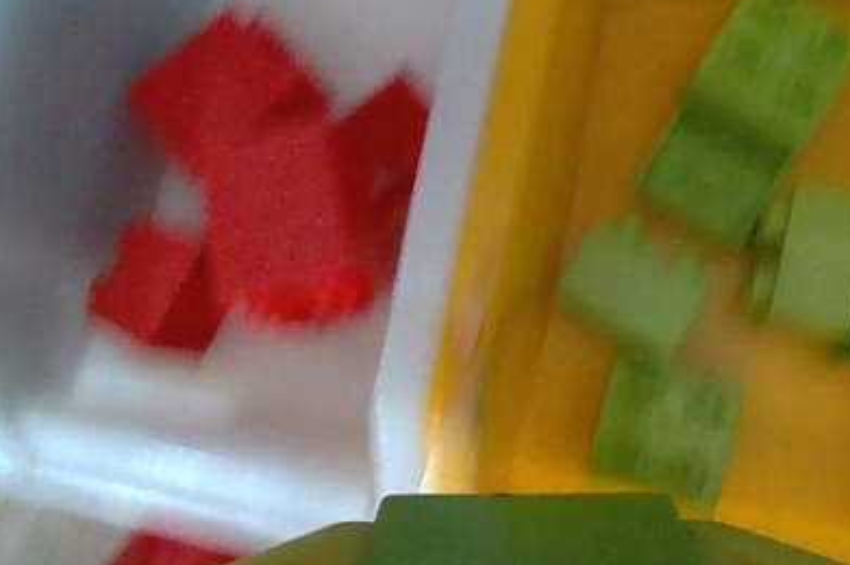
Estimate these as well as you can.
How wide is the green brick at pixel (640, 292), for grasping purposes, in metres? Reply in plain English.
A gripper closing on the green brick at pixel (640, 292) needs an opening of about 0.031 m.
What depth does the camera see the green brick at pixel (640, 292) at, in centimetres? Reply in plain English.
From the viewpoint of this photo, the green brick at pixel (640, 292) is 19.6 cm away.
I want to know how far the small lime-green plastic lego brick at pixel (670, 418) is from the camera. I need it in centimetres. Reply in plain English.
The distance from the camera to the small lime-green plastic lego brick at pixel (670, 418) is 20.2 cm.
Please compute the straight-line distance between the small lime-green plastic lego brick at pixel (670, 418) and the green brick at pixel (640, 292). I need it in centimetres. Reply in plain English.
The actual distance between the small lime-green plastic lego brick at pixel (670, 418) and the green brick at pixel (640, 292) is close to 3.2 cm.
